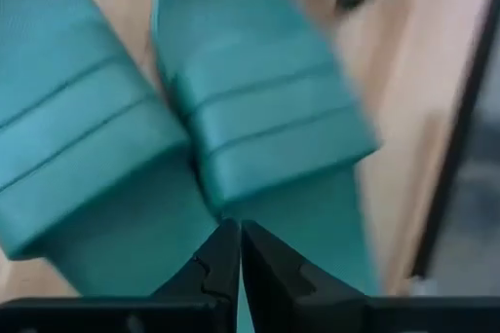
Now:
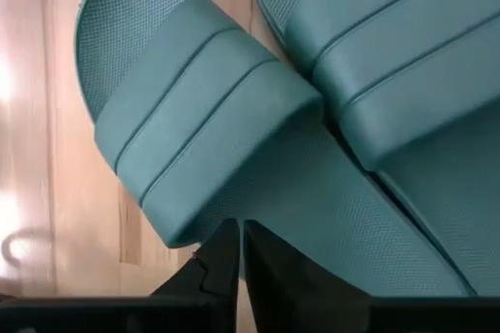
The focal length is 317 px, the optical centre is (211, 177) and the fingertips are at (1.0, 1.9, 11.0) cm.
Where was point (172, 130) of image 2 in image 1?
[41, 138]
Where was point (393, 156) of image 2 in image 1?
[238, 201]
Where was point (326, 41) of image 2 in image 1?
[205, 97]
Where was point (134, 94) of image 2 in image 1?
[5, 90]
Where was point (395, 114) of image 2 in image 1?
[246, 169]
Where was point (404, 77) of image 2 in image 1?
[257, 142]
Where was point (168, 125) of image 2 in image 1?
[37, 131]
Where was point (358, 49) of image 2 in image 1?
[228, 110]
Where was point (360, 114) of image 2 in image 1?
[219, 163]
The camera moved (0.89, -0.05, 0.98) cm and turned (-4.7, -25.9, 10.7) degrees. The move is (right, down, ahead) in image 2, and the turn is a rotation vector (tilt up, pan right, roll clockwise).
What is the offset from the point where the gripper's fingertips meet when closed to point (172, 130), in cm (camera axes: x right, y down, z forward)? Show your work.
Match in image 1: (41, 138)
Lens distortion: small
With the camera's turn undone = (41, 138) rotated by (4.7, 25.9, -10.7) degrees = (191, 134)
Parallax in x = 191 - 172 = 19 px
Pixels from centre = 191 - 211 = -20 px
Depth = (focal length * move right - pixels from centre * move ahead) / parallax = (317 * 0.89 - (-20) * 0.98) / 19 = (282.13 - (-19.6)) / 19 = 301.73 / 19 = 15.9 cm
Right of the camera = (x - centre x) * depth / focal length = (172 - 211) * 15.9 / 317 = -2.0 cm
Down from the camera = (y - centre y) * depth / focal length = (130 - 177) * 15.9 / 317 = -2.4 cm
From the fingertips = (right, down, depth) - fingertips = (-2.0, -2.4, 15.9) - (1.0, 1.9, 11.0) = (-3.0, -4.3, 4.9) cm
Would closing now pinch that exact spot? no
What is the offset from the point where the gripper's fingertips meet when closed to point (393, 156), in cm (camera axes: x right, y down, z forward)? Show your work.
Match in image 1: (238, 201)
Lens distortion: small
With the camera's turn undone = (238, 201) rotated by (4.7, 25.9, -10.7) degrees = (401, 155)
Parallax in x = 401 - 393 = 8 px, too small to triangulate
Depth by eye: about 14.2 cm
Right of the camera = (x - centre x) * depth / focal length = (393 - 211) * 14.2 / 317 = 8.2 cm
Down from the camera = (y - centre y) * depth / focal length = (156 - 177) * 14.2 / 317 = -0.9 cm
From the fingertips = (right, down, depth) - fingertips = (8.2, -0.9, 14.2) - (1.0, 1.9, 11.0) = (7.2, -2.8, 3.2) cm
Would closing now pinch that exact spot? no
